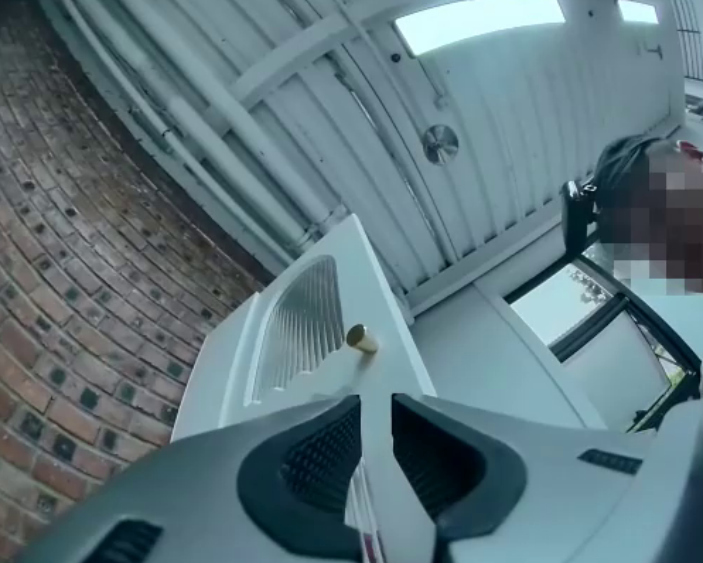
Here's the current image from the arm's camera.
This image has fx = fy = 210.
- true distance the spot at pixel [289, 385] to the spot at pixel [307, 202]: 0.9 metres
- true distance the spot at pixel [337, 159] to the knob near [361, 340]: 1.3 metres
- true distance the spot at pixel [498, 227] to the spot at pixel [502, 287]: 0.5 metres
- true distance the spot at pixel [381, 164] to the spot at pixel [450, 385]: 1.5 metres
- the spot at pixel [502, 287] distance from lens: 1.6 metres
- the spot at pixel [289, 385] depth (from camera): 0.2 metres
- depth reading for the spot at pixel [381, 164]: 1.3 metres
